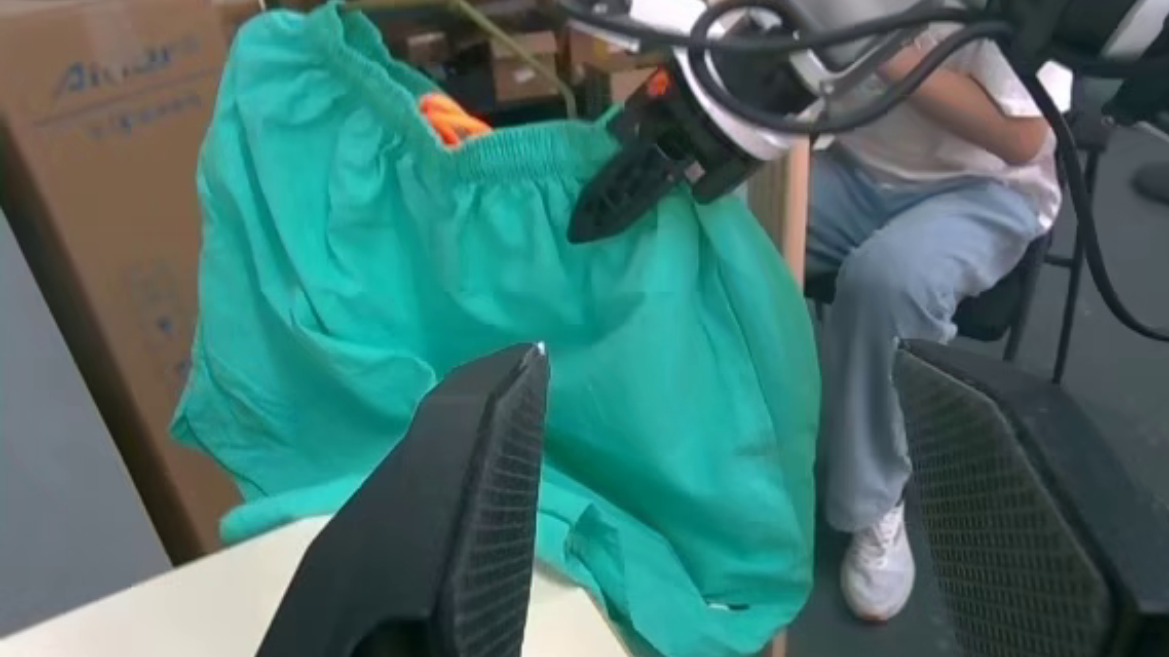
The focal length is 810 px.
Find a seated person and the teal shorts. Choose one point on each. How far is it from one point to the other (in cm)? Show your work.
Seated person: at (923, 189), depth ≈ 119.6 cm
Teal shorts: at (514, 313), depth ≈ 41.0 cm
Offset in the image plane ≈ 49.5 cm
Depth offset = 119.6 − 41.0 = 78.6 cm
Distance = √(offset in the image plane² + depth offset²) = √(49.5² + 78.6²) = 92.9 cm
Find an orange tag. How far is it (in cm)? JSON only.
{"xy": [455, 116], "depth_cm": 41.6}
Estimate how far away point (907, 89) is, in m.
0.307
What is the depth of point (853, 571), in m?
1.241
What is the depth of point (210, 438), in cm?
47.1
